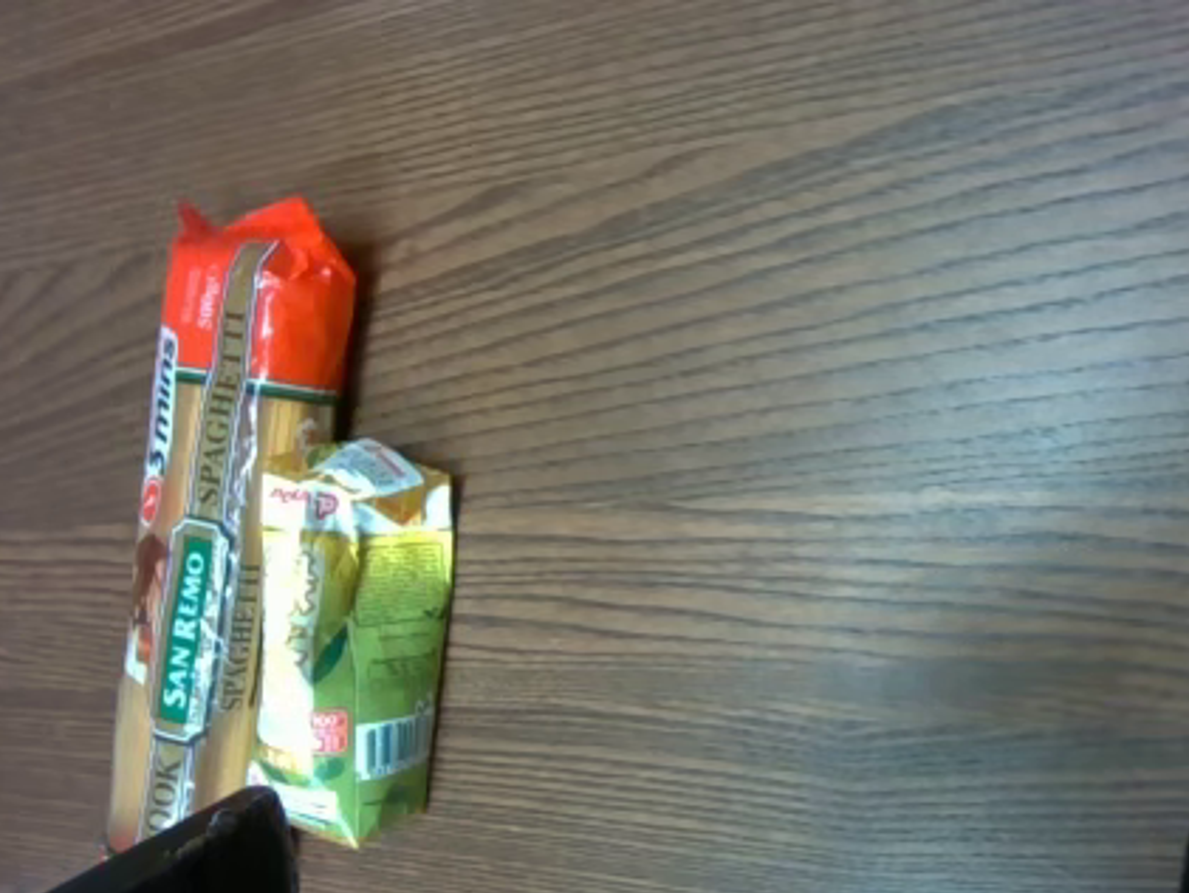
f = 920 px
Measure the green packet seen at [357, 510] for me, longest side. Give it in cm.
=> 13.6 centimetres.
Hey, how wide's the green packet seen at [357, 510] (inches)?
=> 2.3 inches.
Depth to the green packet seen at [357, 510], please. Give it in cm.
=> 31.5 centimetres.
